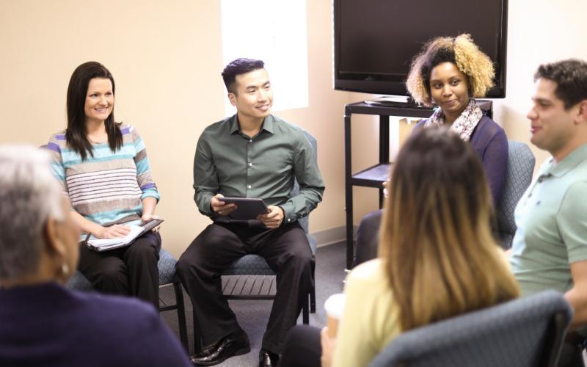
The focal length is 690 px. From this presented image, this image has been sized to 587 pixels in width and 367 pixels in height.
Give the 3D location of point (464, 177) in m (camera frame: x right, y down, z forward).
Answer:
(0.32, -0.01, 1.28)

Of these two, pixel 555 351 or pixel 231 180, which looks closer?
pixel 555 351

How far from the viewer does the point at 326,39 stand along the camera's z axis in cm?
437

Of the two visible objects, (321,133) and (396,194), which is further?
(321,133)

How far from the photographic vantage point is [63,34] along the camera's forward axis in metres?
3.48

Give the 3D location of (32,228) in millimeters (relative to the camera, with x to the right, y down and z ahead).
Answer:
(-449, 78, 1186)

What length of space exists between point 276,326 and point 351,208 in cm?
117

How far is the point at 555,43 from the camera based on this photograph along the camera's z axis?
3.33 meters

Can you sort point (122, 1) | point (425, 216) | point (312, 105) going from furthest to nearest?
point (312, 105)
point (122, 1)
point (425, 216)

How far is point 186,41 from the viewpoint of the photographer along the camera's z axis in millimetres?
3834

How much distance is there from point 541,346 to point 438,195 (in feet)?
1.27

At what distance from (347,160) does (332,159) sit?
62 cm

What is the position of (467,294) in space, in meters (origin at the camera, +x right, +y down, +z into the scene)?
(0.33, 0.21, 1.29)

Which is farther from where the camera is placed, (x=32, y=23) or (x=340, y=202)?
(x=340, y=202)

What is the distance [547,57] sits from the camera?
11.1 feet

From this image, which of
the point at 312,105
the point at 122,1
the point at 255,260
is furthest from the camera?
the point at 312,105

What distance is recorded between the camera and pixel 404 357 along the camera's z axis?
114 cm

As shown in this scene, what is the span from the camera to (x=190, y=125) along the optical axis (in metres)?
3.93

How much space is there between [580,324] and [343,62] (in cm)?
240

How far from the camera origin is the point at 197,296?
9.82 ft

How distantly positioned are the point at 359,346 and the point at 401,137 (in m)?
2.73

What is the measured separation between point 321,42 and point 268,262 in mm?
1838

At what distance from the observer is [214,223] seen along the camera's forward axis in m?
3.21
